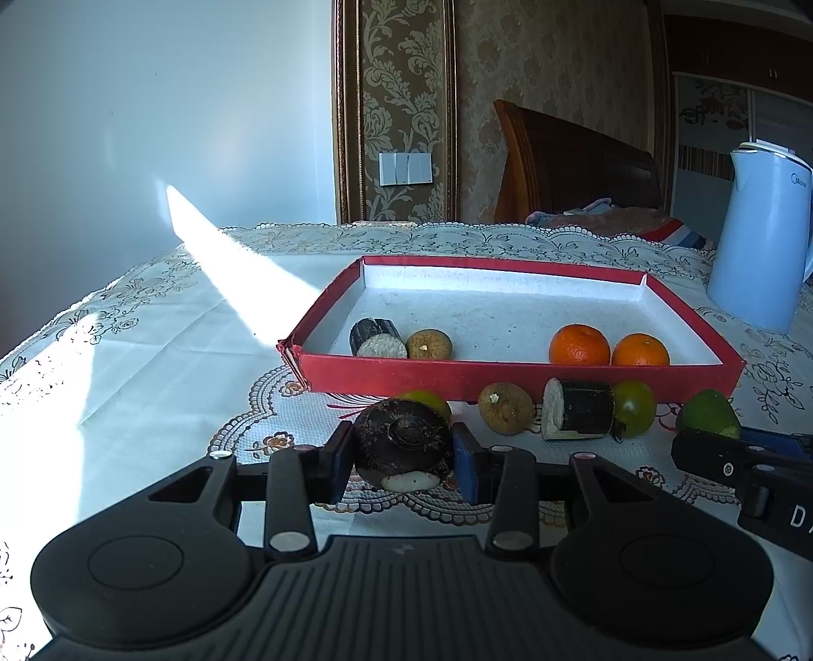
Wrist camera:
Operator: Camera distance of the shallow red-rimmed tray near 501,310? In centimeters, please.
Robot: Around 33.6 centimeters.
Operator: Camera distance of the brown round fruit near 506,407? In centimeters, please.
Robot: Around 18.9 centimeters.
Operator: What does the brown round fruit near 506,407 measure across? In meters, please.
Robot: Around 0.028 meters.
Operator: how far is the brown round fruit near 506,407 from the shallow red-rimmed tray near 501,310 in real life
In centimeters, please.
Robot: Around 16.2 centimeters.
